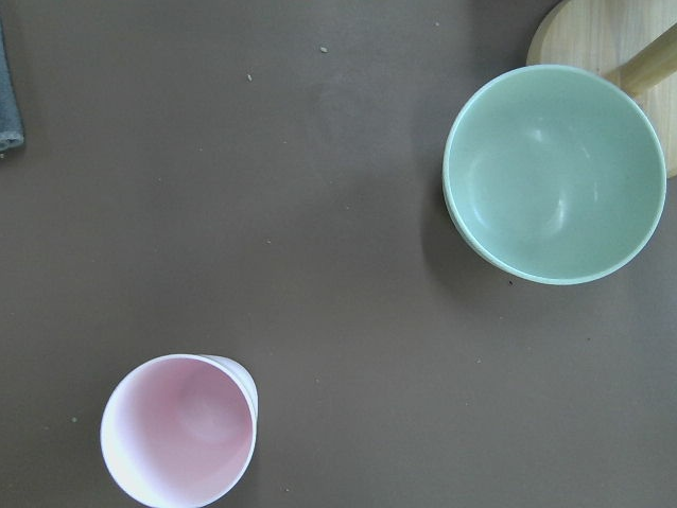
- I'd like the distance from the camera to pixel <44, 74>. I need it in centimetres. Number only.
= 34.5
- distance from pixel <498, 44> to pixel <187, 470>? I need it in centimetres. Number only.
= 35.1
- Report the depth value at pixel <271, 273>. I need it in centimetres. Number only.
= 33.6
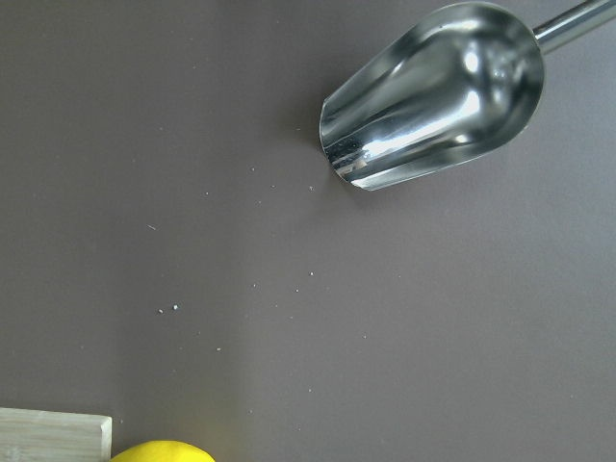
- I'd like the distance from the camera to pixel <435, 301>. I need it in centimetres. Number only.
= 33.4
- distance from pixel <478, 129> to pixel <496, 164>? I need it in centimetres. Number only.
= 4.2
- Report the depth value at pixel <40, 406>. I need it in centimetres. Number only.
= 33.1
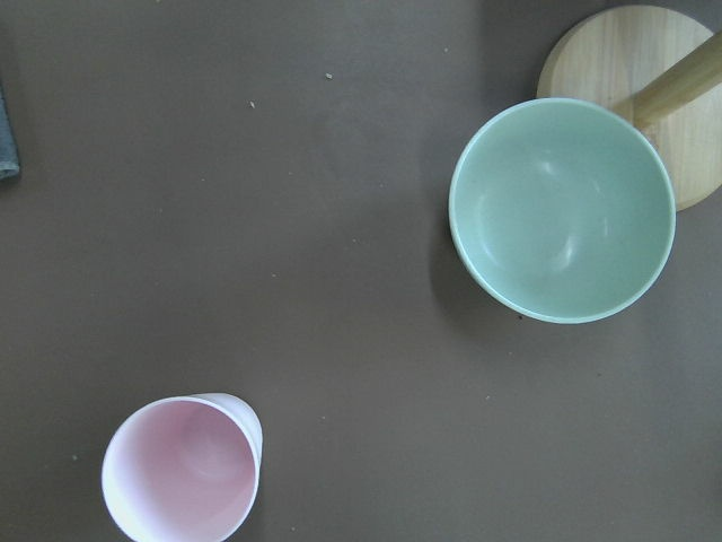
- I'd like the distance from the camera to pixel <87, 189>. I need it in centimetres. Number only.
= 35.0
- distance from pixel <87, 189> to pixel <565, 200>? I need it in centimetres. Number only.
= 32.2
- Report the depth value at pixel <155, 309>. I need it in centimetres. Number only.
= 34.5
